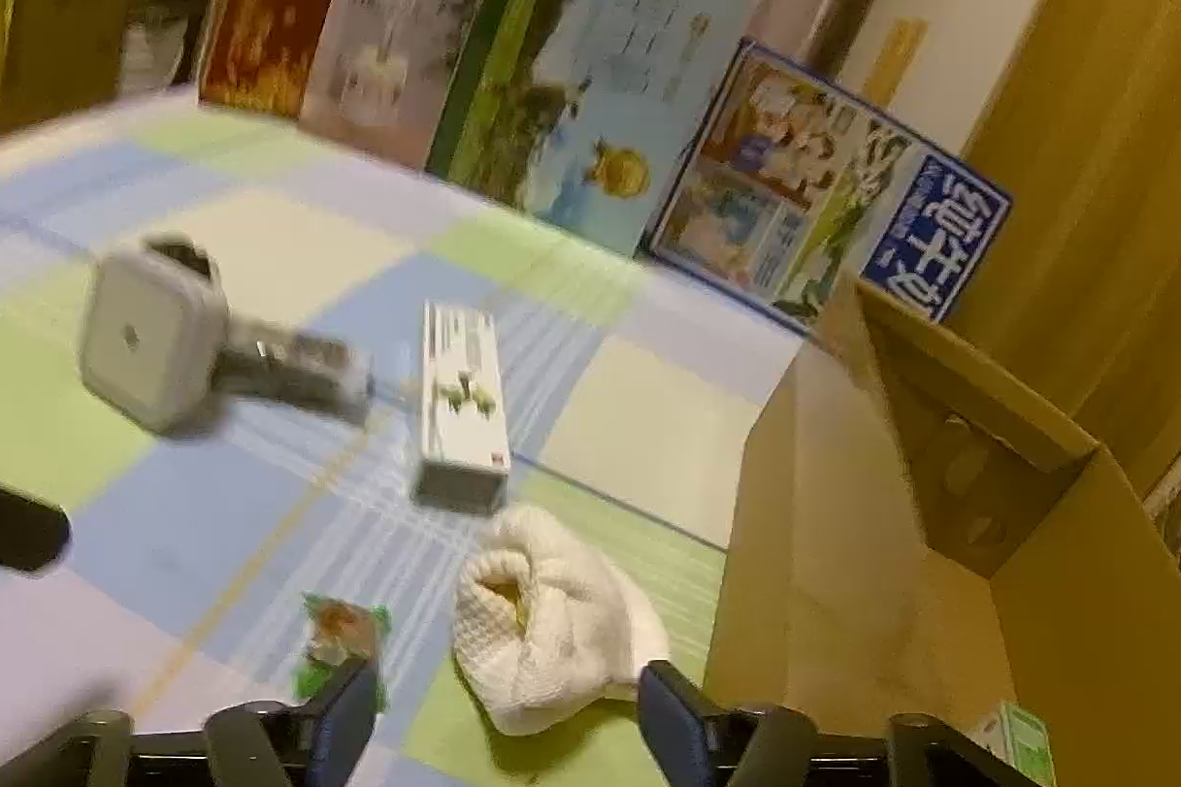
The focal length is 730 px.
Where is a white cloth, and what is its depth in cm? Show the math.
Location: (586, 637)
Endpoints: (481, 703), (606, 558)
Apparent size = sqrt((606 - 481)^2 + (703 - 558)^2) = 191 px
Actual size: about 6.2 cm
Depth = focal length * actual size / apparent size = 730 * 6.2 / 191 = 23.7 cm
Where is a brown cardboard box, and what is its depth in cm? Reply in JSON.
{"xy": [958, 575], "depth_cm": 41.1}
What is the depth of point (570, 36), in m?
0.499
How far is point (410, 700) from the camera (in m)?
0.232
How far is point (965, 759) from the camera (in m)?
0.072
